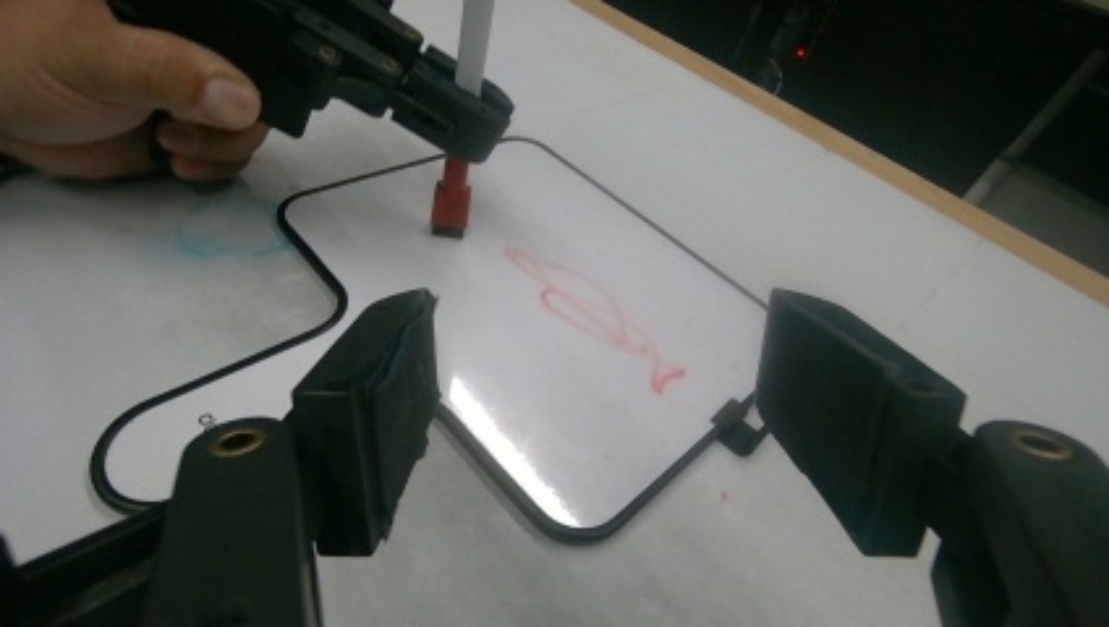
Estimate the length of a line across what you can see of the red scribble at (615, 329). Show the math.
Actual span ≈ 9.6 cm
Opposite edges: (509, 249), (678, 377)
Apparent span = √((678 - 509)² + (377 - 249)²) = 212 px
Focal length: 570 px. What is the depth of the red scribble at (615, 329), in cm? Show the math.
Distance = focal length · actual span / apparent span = 570 · 9.6 / 212 = 25.8 cm
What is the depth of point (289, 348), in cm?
20.2
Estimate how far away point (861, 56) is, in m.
1.606
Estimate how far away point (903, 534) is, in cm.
7.5
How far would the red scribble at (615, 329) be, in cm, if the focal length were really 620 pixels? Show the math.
Distance = focal length · actual span / apparent span = 620 · 9.6 / 212 = 28.1 cm
